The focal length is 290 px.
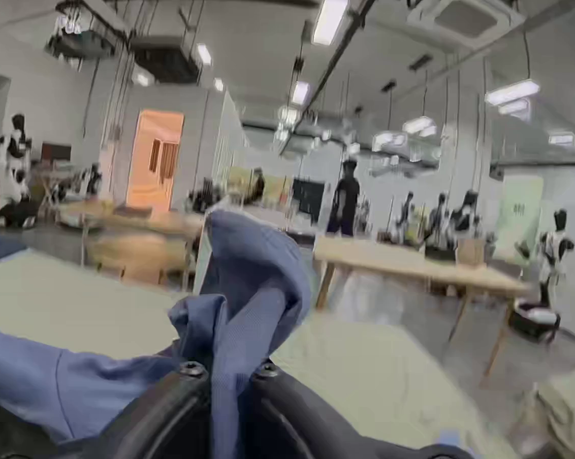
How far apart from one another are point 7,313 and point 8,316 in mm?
21

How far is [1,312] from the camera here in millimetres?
469

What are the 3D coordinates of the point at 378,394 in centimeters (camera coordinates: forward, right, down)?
(62.8, 24.3, 40.2)

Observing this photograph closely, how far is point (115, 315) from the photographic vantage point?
68.9cm

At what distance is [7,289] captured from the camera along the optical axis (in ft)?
1.86

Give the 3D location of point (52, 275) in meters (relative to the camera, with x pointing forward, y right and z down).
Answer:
(0.766, -0.810, 0.167)

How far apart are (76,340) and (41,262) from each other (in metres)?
0.54

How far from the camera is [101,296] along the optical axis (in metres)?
0.76

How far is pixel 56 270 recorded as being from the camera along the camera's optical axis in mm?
811

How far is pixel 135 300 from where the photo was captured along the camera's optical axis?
2.640 feet

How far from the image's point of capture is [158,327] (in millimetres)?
704

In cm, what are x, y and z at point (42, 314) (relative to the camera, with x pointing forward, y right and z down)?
(54.9, -63.2, 23.5)

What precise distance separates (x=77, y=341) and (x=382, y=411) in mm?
733

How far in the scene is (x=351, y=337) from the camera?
0.91 metres

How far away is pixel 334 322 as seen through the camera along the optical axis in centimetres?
100.0

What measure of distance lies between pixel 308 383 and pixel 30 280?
35.89 inches
